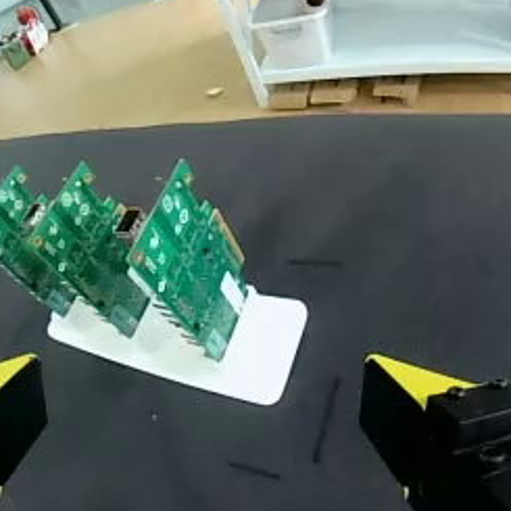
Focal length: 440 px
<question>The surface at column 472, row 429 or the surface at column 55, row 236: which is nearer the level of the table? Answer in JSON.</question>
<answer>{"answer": "surface at column 55, row 236"}</answer>
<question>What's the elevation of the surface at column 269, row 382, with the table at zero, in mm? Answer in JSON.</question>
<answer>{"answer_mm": 0}</answer>
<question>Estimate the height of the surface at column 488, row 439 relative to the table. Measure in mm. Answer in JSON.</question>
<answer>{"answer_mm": 186}</answer>
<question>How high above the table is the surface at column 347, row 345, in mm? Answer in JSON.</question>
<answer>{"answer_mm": 0}</answer>
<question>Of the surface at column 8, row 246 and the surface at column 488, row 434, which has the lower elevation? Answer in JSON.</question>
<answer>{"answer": "surface at column 8, row 246"}</answer>
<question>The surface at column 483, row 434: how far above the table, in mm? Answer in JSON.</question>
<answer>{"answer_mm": 187}</answer>
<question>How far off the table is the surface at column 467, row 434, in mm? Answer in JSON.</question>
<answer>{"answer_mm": 189}</answer>
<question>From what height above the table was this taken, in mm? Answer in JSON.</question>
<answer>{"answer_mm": 274}</answer>
